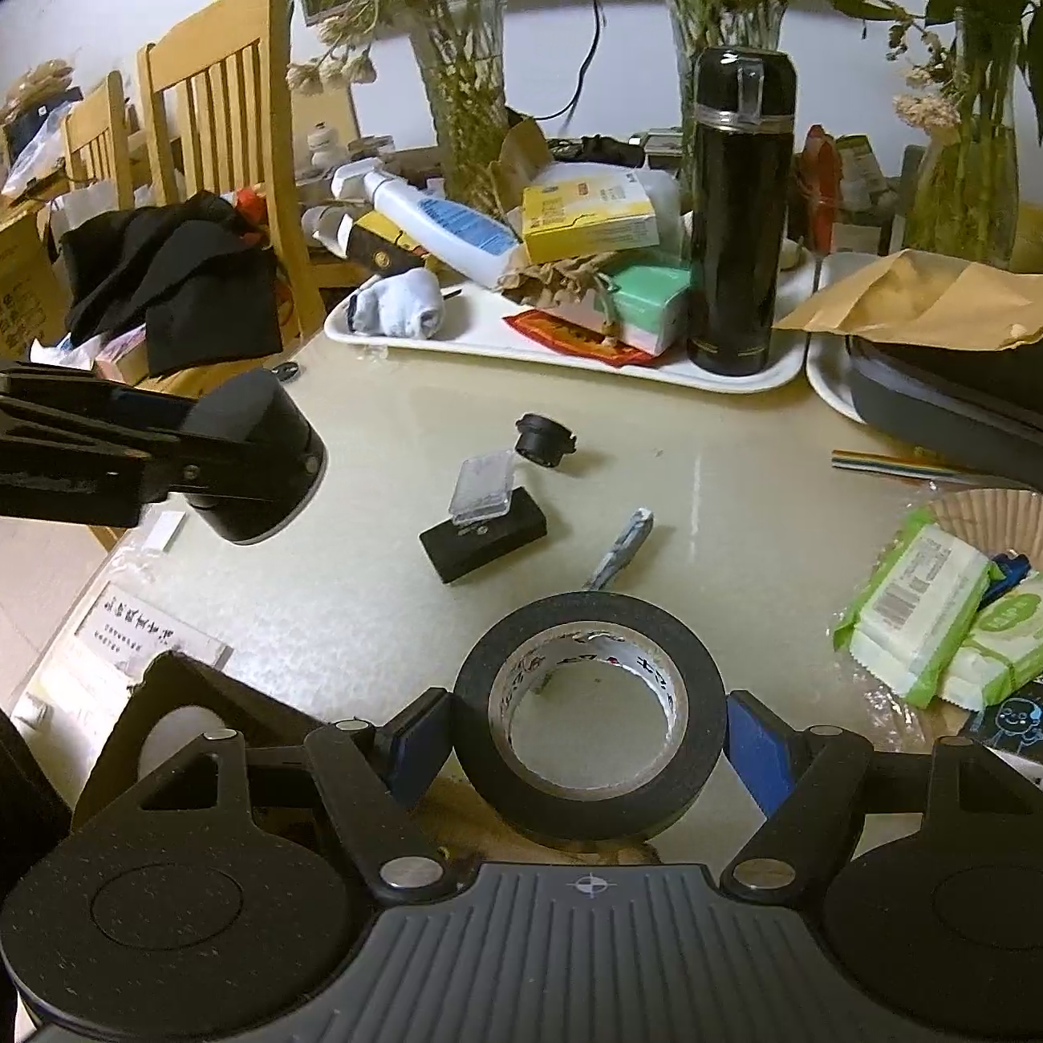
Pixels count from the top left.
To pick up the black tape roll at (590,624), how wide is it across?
About 7 cm.
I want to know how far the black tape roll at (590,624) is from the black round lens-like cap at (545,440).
The distance is about 22 cm.
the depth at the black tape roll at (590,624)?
16 cm.
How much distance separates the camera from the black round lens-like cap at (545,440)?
Close to 36 cm.
